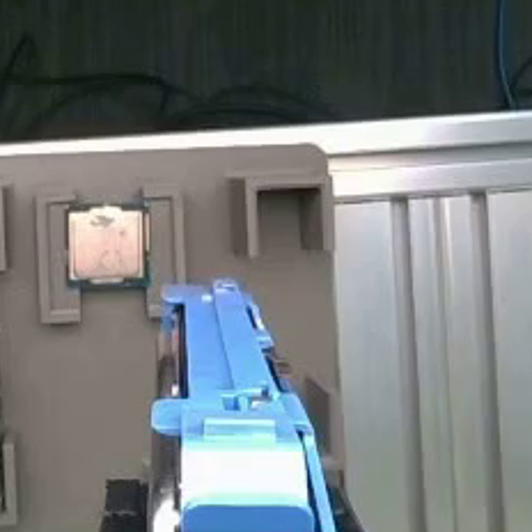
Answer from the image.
Q1. Can I get the width of the processor chip located at (104, 237)?
1. 1.9 centimeters 2. 1.1 centimeters 3. 3.6 centimeters 4. 6.6 centimeters
A1. 3. 3.6 centimeters

Q2. Please report the distance between the lens and the processor chip located at (104, 237).
1. 64.3 centimeters 2. 102.2 centimeters 3. 40.4 centimeters 4. 25.4 centimeters
A2. 3. 40.4 centimeters

